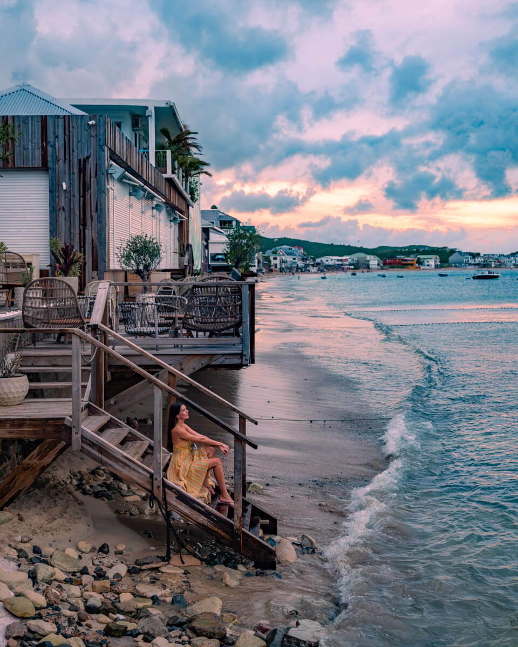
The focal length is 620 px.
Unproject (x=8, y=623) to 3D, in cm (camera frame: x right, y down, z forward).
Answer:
(-178, 212, 441)

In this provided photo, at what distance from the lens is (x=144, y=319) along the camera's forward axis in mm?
9703

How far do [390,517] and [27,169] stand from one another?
36.8 feet

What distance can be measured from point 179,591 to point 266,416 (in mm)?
7506

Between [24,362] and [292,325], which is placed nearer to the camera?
[24,362]

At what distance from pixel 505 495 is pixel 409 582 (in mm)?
3599

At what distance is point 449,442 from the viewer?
1210cm

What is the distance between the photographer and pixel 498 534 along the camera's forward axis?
7.93 meters

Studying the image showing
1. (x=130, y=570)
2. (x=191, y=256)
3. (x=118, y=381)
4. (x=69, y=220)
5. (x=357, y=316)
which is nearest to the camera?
(x=130, y=570)

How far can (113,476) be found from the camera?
799 cm

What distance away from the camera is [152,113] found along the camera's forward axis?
76.9 ft

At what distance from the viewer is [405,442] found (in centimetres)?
1171

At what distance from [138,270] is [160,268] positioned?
7.07 metres

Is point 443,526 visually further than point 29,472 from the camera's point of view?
Yes

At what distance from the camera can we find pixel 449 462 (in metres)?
10.8

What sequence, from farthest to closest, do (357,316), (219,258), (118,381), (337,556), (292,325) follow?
(219,258) > (357,316) > (292,325) > (118,381) > (337,556)

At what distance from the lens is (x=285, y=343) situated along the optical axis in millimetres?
26531

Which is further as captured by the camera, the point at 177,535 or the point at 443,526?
the point at 443,526

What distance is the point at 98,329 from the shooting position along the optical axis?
6.65 meters

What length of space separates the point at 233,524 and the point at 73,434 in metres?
1.78

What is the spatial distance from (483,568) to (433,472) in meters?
3.34

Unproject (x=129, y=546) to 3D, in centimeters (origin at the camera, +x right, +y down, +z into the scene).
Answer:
(-129, 222, 619)

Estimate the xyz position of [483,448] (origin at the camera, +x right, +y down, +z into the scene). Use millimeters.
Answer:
(4267, 2371, 11820)
